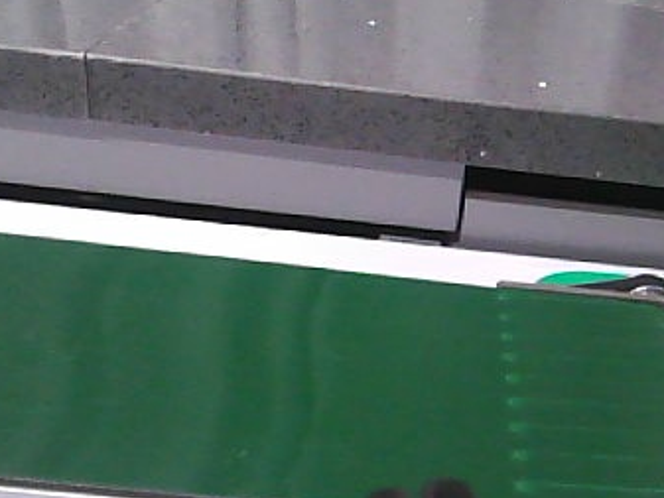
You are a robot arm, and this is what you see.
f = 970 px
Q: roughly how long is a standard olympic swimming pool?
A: it's 50 metres long.
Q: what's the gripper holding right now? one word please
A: nothing
Q: farther from camera: the spot at (54, 136) or the spot at (385, 329)?
A: The spot at (54, 136)
Q: Which one is farther, camera-wise: the green conveyor belt located at (241, 369) or the spot at (219, 103)?
A: The spot at (219, 103)
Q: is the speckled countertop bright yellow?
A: no, it's grey
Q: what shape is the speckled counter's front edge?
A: it's a long, straight strip.
